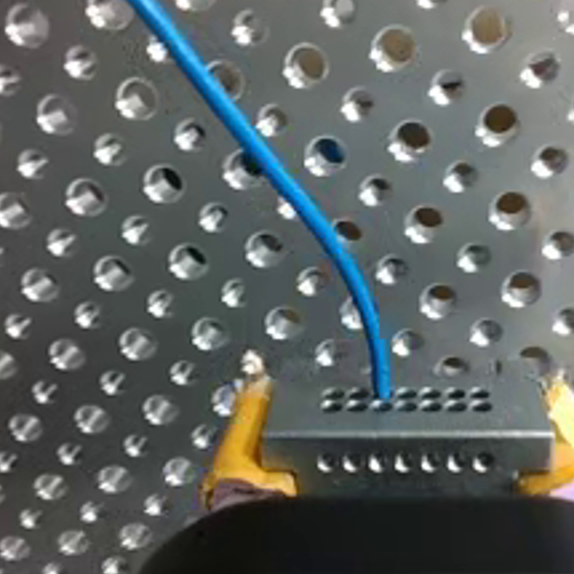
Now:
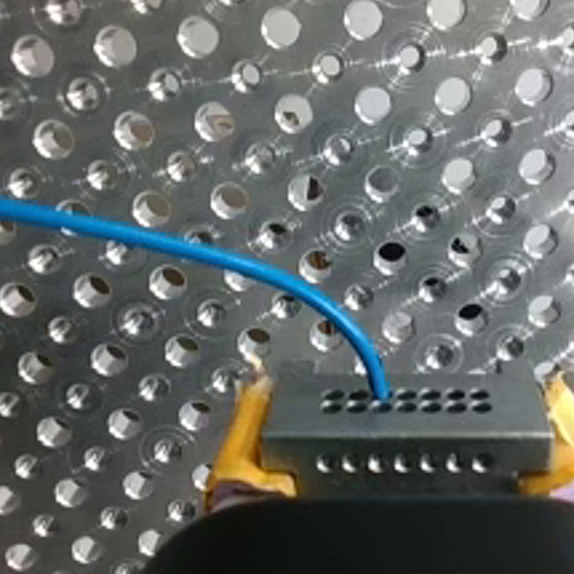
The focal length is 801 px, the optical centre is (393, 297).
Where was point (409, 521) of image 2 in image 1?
on the gripper
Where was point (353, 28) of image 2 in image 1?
out of view
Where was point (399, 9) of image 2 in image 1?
out of view
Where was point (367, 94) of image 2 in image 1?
out of view
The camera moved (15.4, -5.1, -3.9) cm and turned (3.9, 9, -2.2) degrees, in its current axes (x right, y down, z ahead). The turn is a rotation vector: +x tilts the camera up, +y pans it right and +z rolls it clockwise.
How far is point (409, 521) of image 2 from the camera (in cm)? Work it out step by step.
Match in image 1: it moves with the camera, so can't triangulate
Estimated depth ≈ 8.6 cm
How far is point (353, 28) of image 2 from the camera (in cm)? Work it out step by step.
Match in image 1: out of view, so can't triangulate
Estimated depth ≈ 19.5 cm
